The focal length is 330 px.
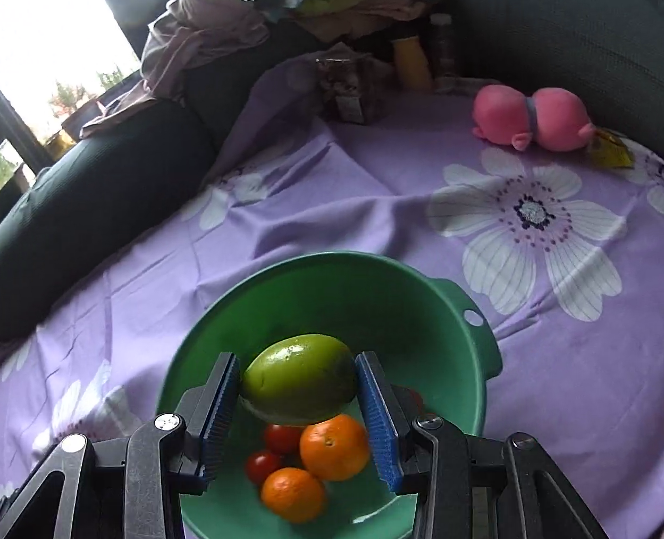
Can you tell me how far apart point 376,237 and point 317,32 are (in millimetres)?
469

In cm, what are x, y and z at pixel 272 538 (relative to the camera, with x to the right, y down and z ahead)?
(-3.1, 16.4, 14.7)

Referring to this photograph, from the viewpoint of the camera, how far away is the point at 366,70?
0.452 metres

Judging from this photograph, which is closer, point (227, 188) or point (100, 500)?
point (100, 500)

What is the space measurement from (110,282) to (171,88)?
1.202 feet

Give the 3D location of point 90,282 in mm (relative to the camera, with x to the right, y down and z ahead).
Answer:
(-437, 23, 478)

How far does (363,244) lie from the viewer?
0.321 m

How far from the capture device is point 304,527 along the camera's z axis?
16.3 cm

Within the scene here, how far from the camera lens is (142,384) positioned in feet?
0.875

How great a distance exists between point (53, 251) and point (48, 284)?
0.247ft

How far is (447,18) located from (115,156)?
0.659m

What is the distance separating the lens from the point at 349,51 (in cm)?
46.7

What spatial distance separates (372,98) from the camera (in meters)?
0.486

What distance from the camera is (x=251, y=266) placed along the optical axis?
0.338 metres

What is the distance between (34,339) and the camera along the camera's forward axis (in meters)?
0.435

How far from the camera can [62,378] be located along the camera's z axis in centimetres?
33.3

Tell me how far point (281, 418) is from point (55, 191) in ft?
2.120

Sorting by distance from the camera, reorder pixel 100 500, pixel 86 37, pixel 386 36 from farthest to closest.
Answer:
1. pixel 86 37
2. pixel 386 36
3. pixel 100 500

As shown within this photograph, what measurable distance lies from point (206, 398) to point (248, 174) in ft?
1.448

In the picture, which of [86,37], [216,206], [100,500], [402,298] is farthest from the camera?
[86,37]

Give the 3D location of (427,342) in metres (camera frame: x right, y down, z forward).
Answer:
(0.063, 0.047, 0.204)

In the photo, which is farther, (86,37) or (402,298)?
(86,37)

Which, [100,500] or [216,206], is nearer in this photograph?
[100,500]
